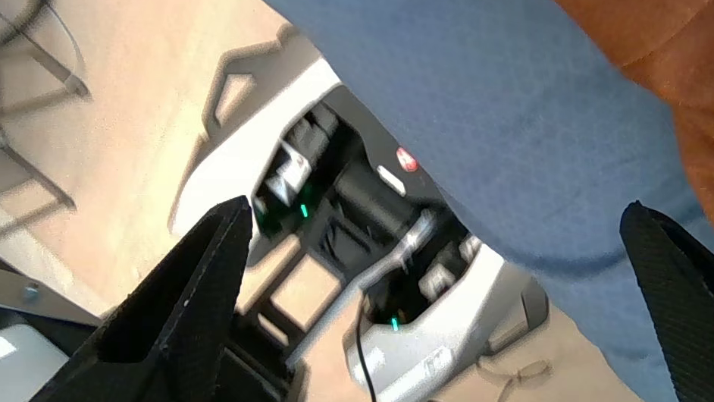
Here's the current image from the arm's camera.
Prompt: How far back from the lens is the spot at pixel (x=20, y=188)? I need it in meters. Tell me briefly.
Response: Somewhere near 1.72 m.

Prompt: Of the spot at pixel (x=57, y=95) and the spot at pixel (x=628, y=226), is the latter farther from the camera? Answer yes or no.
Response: No.

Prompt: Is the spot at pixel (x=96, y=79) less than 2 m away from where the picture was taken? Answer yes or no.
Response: Yes.

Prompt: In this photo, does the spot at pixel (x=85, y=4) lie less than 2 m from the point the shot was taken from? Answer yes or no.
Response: Yes.

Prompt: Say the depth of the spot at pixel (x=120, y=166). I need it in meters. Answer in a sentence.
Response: It's 1.51 m away.

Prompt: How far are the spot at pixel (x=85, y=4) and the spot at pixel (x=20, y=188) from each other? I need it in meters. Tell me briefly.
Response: Estimated: 0.74 m.

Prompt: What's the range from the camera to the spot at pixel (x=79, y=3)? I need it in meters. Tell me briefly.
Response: Roughly 1.33 m.

